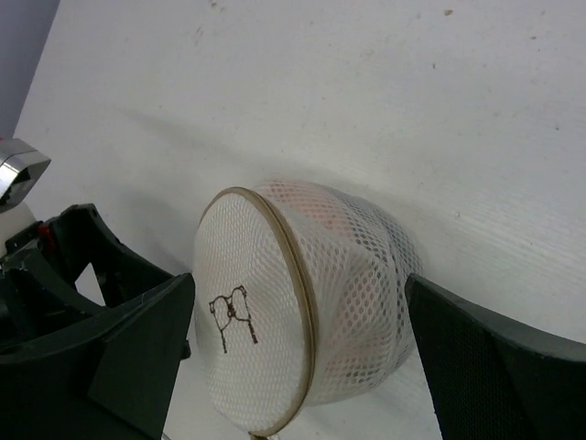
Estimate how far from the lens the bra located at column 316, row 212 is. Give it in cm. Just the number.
23.3
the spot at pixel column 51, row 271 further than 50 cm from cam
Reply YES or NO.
NO
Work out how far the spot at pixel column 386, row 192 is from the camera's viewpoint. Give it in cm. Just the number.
30.9
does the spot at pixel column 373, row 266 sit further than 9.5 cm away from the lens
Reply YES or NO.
YES
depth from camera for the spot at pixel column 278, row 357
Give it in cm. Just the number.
20.7
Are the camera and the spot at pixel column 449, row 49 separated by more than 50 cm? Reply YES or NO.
NO
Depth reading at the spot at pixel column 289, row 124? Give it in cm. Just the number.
35.2
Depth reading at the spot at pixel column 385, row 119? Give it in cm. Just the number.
31.4
